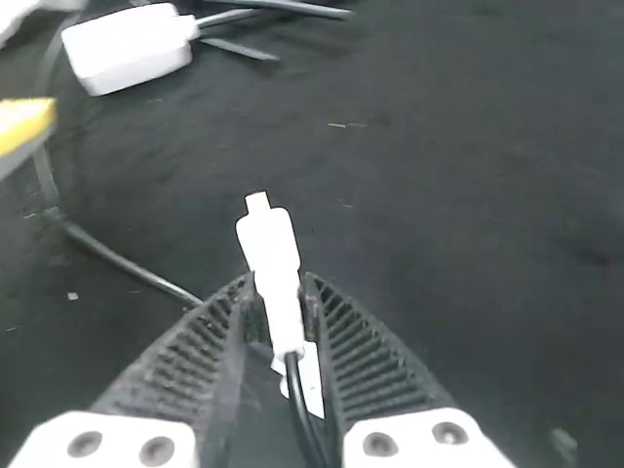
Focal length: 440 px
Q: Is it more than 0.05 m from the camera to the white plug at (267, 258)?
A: yes
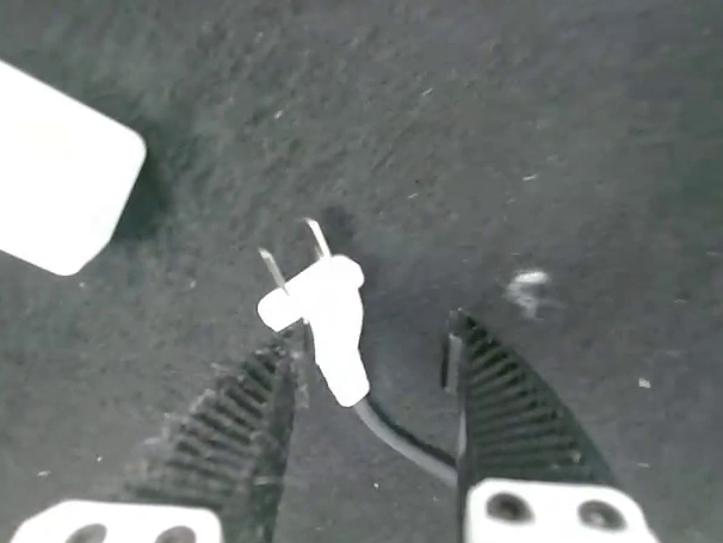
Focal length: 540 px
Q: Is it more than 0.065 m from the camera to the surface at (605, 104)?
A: yes
